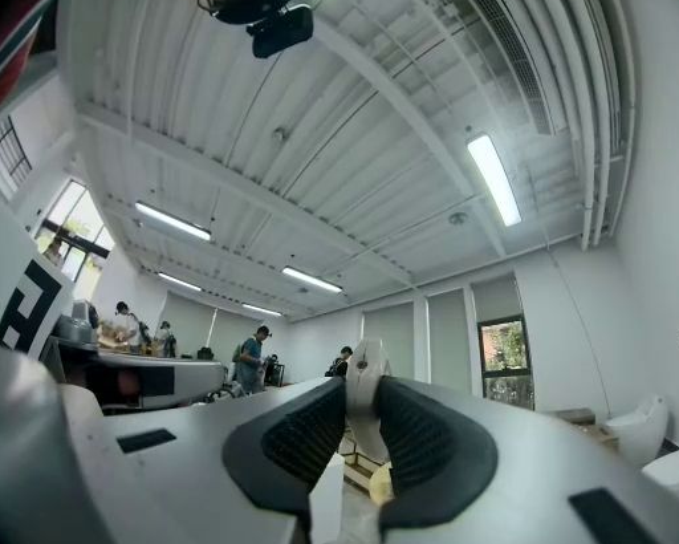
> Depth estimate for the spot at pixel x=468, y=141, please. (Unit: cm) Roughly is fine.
125 cm
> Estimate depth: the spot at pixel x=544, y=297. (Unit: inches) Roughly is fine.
83 in
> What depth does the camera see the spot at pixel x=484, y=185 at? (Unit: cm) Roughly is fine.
186 cm
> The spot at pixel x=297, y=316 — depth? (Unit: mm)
6795 mm
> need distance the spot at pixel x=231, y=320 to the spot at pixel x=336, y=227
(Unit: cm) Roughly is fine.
521 cm
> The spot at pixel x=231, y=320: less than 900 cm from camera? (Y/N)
Y
